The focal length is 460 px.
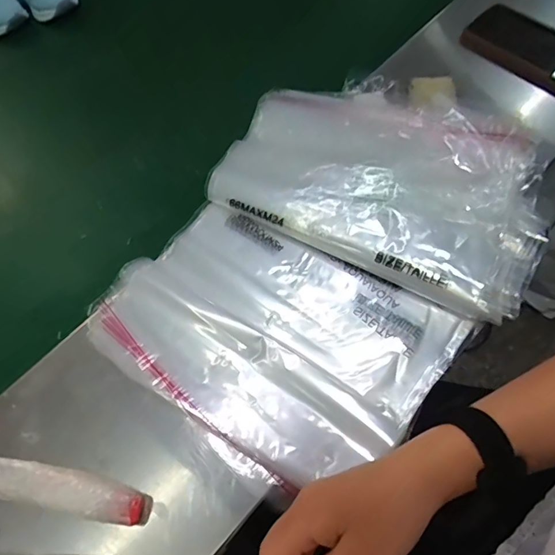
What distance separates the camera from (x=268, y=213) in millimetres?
460

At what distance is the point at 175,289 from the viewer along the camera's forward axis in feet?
1.470

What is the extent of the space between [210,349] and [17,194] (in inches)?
23.22

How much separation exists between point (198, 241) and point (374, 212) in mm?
179

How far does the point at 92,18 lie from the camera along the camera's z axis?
739 millimetres

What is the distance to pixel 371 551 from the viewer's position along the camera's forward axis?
25.7 cm

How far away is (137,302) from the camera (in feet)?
1.455

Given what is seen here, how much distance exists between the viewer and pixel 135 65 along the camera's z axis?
2.472 feet

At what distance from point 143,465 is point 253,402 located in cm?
10.7

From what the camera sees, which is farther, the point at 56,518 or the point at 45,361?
the point at 45,361

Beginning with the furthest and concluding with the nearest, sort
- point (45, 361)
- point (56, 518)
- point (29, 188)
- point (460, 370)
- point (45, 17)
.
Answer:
1. point (460, 370)
2. point (29, 188)
3. point (45, 17)
4. point (45, 361)
5. point (56, 518)

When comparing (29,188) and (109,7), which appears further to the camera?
(29,188)

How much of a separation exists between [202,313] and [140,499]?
16.5 cm

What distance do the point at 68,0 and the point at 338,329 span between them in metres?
0.662

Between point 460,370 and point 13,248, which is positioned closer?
point 13,248

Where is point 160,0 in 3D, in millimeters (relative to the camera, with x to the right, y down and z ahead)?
(-178, -421, 714)

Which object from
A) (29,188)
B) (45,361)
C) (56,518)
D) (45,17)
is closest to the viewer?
(56,518)

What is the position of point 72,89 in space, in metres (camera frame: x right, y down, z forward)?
(-0.339, -0.310, 0.771)

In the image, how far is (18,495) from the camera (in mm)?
372

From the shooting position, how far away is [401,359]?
1.332 feet

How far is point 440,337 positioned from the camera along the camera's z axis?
0.417 m

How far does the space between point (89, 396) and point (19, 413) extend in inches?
2.57

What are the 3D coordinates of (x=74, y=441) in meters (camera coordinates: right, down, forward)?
(-0.179, 0.144, 0.402)
